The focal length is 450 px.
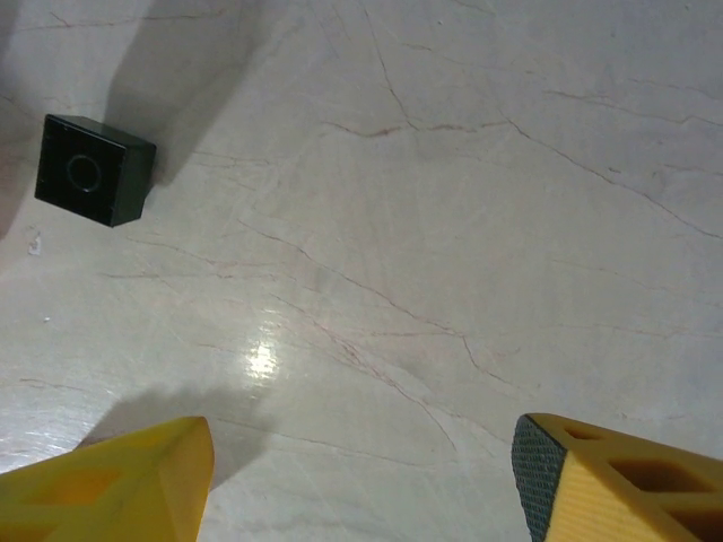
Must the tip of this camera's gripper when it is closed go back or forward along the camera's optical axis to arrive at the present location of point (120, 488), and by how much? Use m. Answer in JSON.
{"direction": "back", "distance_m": 0.030}

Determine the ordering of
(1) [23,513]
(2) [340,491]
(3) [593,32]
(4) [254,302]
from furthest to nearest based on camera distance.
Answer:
(2) [340,491], (4) [254,302], (3) [593,32], (1) [23,513]

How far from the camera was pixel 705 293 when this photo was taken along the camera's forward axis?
0.564 feet

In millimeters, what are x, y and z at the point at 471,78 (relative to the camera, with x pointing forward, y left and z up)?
(158, -41, 70)

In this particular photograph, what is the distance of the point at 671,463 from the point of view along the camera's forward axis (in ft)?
0.23

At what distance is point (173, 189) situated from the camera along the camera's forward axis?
18.1 cm

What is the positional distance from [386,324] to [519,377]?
61mm

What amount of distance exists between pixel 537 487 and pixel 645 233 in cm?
12.7

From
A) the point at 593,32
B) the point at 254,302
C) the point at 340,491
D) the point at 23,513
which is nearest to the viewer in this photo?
the point at 23,513

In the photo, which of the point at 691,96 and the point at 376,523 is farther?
the point at 376,523

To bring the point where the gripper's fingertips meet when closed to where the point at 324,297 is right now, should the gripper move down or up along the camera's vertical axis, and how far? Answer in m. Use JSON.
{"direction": "up", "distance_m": 0.024}

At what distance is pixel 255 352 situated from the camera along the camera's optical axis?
19.9 centimetres

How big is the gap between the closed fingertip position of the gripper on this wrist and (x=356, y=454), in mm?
128

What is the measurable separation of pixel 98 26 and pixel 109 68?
15 millimetres

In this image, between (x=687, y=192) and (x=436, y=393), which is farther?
(x=436, y=393)

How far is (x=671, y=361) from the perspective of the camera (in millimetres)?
181

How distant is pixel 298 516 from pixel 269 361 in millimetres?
88

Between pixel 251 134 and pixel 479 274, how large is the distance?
0.347ft

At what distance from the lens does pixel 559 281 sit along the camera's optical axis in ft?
0.58

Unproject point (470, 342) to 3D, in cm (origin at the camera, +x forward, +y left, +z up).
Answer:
(18.8, -4.8, -3.0)

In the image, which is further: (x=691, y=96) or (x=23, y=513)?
(x=691, y=96)

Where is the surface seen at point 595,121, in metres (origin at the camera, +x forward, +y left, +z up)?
(0.158, -0.086, 0.054)

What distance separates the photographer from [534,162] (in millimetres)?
164

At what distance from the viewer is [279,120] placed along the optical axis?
0.555 feet

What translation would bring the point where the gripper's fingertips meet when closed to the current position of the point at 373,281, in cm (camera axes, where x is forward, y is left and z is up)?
(9.1, -0.6, 3.1)

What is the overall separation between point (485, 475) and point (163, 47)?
22.8 centimetres

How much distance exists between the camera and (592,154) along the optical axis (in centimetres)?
16.2
